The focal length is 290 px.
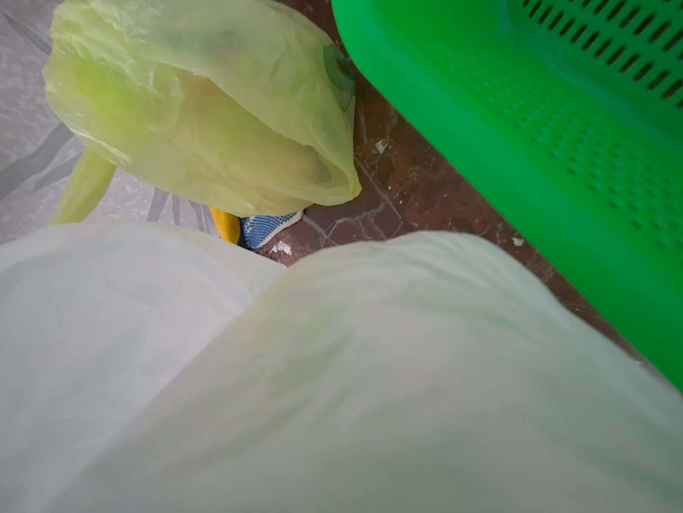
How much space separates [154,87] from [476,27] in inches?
7.85

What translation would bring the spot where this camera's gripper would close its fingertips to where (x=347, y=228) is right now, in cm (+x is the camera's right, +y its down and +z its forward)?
(0.5, -7.6, 18.4)

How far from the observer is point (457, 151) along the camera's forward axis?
9.8 centimetres

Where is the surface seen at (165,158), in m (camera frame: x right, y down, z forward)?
(-0.126, -0.066, 0.207)

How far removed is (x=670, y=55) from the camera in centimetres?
11.9

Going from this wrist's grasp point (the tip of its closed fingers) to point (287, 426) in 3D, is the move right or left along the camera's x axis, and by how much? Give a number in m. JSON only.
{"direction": "left", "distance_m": 0.029}

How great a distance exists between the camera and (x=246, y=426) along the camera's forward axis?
0.514 feet

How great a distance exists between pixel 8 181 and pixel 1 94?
105mm

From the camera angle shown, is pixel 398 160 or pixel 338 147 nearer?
pixel 338 147

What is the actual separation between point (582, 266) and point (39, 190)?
61.4cm

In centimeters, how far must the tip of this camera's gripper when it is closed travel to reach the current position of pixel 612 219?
9.5

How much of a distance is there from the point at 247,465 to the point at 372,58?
0.448 ft

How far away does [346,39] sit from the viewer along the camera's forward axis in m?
0.126

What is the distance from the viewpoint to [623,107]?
130 millimetres

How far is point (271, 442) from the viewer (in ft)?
0.275

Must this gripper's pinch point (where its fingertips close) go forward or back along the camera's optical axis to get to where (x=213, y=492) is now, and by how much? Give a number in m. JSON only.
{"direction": "forward", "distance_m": 0.045}

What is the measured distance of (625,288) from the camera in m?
0.073

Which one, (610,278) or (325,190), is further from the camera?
(325,190)

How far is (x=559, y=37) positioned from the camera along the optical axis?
0.474 ft

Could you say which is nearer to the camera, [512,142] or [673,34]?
[512,142]

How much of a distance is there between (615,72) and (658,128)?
30 millimetres

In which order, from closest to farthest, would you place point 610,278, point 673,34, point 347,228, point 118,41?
point 610,278 → point 673,34 → point 118,41 → point 347,228

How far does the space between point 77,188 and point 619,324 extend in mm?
297

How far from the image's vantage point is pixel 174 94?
0.198 meters

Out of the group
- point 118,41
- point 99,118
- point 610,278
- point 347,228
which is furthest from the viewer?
point 347,228

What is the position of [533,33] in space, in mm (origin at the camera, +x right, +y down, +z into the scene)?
(101, -109, 152)

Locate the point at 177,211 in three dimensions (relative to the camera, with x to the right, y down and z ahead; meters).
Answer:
(-0.309, -0.079, 0.542)
